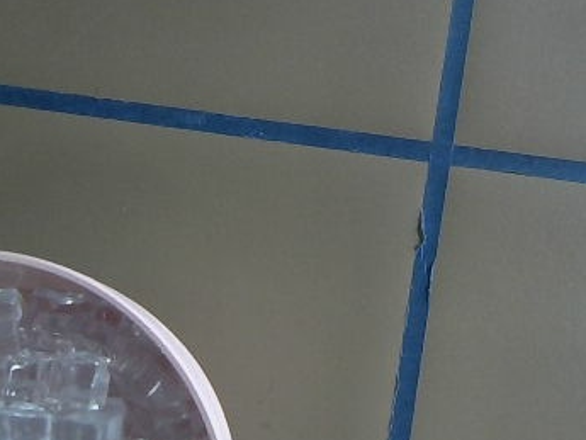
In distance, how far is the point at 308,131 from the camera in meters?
0.38

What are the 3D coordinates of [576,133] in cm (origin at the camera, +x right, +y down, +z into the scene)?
(13.4, -4.1, 35.9)

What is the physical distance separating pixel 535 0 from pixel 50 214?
26.0cm

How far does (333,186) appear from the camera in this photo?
14.92 inches

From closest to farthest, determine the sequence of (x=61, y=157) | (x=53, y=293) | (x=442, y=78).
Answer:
(x=53, y=293)
(x=442, y=78)
(x=61, y=157)

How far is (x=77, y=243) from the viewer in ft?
1.31

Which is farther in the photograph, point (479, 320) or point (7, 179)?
point (7, 179)

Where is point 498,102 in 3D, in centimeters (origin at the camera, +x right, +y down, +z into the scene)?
(9.8, -5.6, 36.6)

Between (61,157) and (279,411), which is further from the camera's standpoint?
(61,157)

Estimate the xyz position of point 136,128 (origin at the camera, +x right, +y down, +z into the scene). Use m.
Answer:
(-0.077, -0.046, 0.398)

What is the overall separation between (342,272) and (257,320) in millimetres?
47

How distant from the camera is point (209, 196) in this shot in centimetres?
39.0

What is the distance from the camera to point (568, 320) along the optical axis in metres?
0.36

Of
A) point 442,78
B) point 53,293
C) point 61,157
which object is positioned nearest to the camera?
point 53,293

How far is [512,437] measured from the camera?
1.181ft

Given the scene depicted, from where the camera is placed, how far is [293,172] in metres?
0.38

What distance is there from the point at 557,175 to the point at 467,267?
61mm

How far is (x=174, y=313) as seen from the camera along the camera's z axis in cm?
39.0

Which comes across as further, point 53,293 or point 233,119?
point 233,119

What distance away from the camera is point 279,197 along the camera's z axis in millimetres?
384

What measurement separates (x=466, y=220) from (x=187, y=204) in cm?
13.6

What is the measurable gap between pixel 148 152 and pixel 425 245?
144 mm

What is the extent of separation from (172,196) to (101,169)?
39 millimetres
